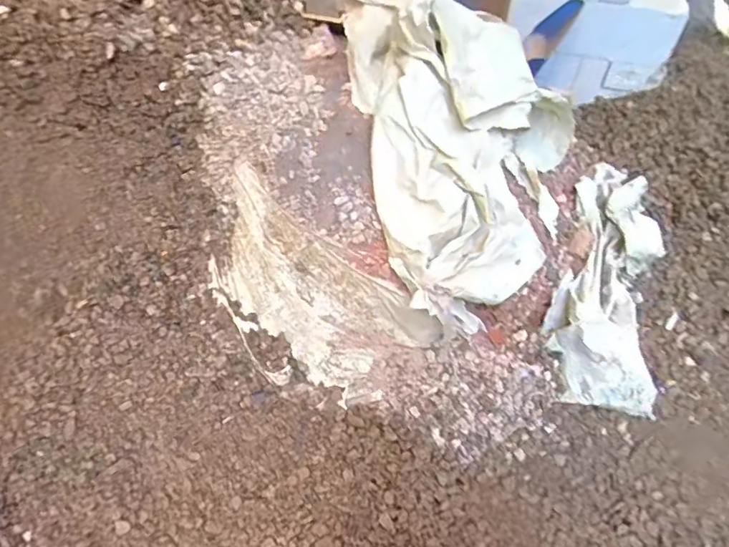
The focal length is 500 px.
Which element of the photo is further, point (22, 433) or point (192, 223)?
point (192, 223)

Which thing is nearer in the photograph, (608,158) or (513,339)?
(513,339)

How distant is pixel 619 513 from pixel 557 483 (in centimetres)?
16.8

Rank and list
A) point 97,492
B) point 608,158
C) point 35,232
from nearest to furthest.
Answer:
point 97,492 → point 35,232 → point 608,158

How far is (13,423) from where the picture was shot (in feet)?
4.151

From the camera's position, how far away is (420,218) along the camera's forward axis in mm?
1324

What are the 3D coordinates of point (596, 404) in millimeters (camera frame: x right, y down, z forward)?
(592, 334, 1281)

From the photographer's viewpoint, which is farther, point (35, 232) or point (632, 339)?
point (35, 232)

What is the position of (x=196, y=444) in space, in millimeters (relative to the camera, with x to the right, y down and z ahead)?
(-461, 470, 1375)

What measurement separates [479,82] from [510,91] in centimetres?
10.3

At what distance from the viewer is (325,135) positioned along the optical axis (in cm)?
144.3

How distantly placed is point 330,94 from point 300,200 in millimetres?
391

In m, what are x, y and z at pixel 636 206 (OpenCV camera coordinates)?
(0.815, -0.201, 1.503)

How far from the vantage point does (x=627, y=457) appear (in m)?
1.291

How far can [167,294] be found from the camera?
1.503 meters

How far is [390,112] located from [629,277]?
2.639 ft

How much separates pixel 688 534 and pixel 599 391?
17.05 inches

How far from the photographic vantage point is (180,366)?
4.801ft

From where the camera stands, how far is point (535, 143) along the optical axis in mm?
1476

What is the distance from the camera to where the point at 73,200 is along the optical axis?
146.6cm

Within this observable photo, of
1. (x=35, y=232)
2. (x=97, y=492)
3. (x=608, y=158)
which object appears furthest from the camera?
(x=608, y=158)

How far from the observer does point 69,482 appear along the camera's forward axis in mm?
1249

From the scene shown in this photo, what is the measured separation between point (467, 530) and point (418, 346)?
0.473 metres
